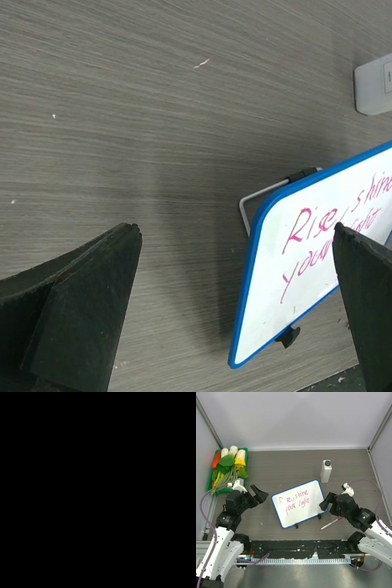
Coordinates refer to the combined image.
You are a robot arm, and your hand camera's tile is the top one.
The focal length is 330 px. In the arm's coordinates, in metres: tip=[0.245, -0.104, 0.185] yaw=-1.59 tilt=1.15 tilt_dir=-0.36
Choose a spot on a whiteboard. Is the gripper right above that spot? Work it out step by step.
Whiteboard: at (327, 267)
Where the gripper would land: (116, 237)
Offset right in the image ≈ 0.200 m
Offset up in the image ≈ -0.029 m
Image right, in the arm's axes = (cos(yaw), sin(yaw)) = (cos(-1.59), sin(-1.59)) = (-0.019, -1.000)
Image up, in the arm's axes = (-sin(yaw), cos(yaw)) = (1.000, -0.019)
Move = offset right * image right + offset up * image up = 0.200 * (-0.019, -1.000) + (-0.029) * (1.000, -0.019) = (-0.033, -0.199) m
New position = tip + move = (0.245, -0.104) + (-0.033, -0.199) = (0.212, -0.303) m
Length of the move = sqrt((-0.033)^2 + (-0.199)^2) = 0.202 m
Lined up (within 0.02 m)? 0.202 >= 0.02, so no
